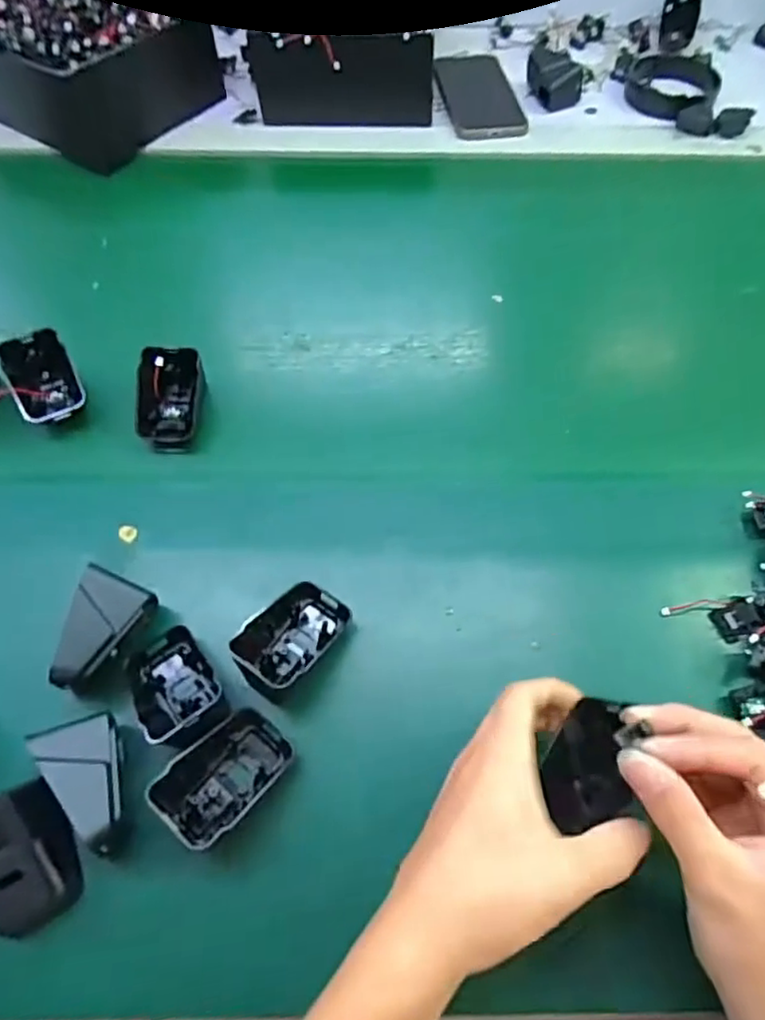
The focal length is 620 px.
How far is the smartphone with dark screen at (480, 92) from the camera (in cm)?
68.0
